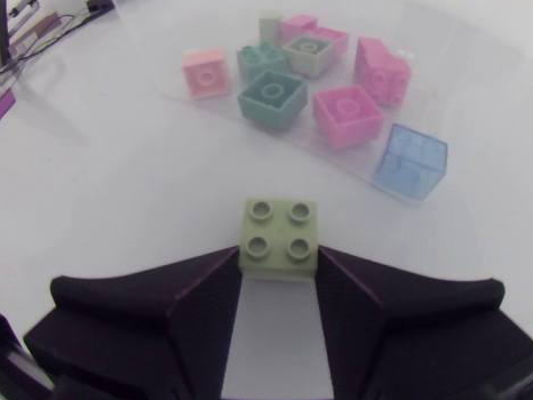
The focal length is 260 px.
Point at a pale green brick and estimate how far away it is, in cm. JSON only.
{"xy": [279, 233], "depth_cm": 10.2}
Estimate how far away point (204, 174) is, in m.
0.149
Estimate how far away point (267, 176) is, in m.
0.146
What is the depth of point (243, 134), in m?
0.166
